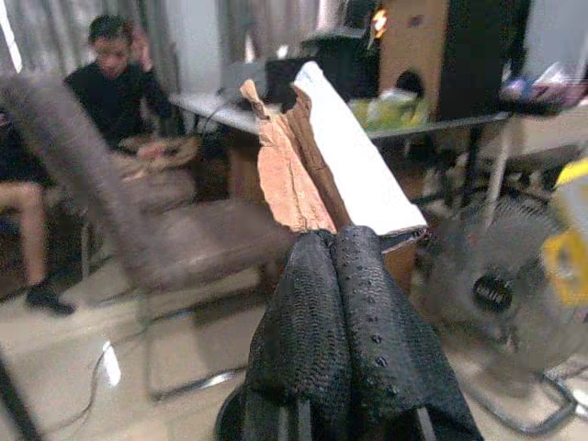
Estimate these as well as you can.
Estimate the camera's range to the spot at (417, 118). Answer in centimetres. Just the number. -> 92.1
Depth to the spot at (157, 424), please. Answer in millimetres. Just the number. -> 972
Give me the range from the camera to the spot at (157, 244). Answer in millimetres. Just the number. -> 982
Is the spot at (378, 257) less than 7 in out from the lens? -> Yes.
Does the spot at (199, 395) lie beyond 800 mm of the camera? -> Yes.
